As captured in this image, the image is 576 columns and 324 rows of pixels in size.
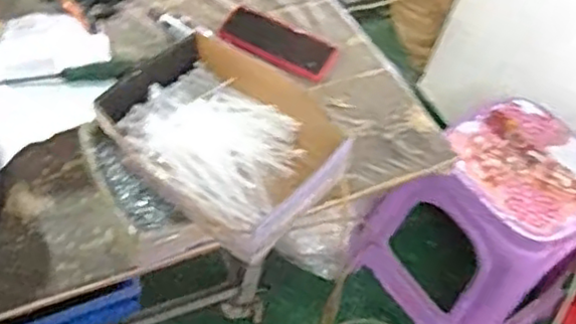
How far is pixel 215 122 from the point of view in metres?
0.77

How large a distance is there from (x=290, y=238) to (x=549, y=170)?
23.45 inches

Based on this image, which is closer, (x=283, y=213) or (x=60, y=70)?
(x=283, y=213)

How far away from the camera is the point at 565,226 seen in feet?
4.17

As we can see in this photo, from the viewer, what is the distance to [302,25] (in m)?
1.01

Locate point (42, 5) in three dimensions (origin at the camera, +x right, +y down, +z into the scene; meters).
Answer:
(-0.367, -0.234, 0.954)

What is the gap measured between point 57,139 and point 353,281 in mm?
974

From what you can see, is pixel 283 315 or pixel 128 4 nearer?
pixel 128 4

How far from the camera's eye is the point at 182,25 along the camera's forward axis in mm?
915

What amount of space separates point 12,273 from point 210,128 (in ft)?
0.89

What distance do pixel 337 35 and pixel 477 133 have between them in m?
0.49

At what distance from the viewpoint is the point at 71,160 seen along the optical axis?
31.40 inches

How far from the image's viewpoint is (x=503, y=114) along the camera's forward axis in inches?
56.42

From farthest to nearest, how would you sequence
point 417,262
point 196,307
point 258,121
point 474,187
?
1. point 417,262
2. point 196,307
3. point 474,187
4. point 258,121

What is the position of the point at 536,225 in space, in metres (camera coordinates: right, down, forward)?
(0.430, 0.110, 1.252)

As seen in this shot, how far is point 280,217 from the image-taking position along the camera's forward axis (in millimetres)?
689

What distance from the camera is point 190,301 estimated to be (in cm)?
146.7

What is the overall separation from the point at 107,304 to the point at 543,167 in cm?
91.6

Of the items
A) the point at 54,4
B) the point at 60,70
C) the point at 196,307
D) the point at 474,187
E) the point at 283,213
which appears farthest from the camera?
the point at 196,307

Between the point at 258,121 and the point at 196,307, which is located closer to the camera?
the point at 258,121

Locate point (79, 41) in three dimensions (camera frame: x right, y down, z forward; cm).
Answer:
(-29.2, -16.9, 90.5)

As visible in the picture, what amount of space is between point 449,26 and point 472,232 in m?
0.61

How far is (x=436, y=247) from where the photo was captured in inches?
64.31
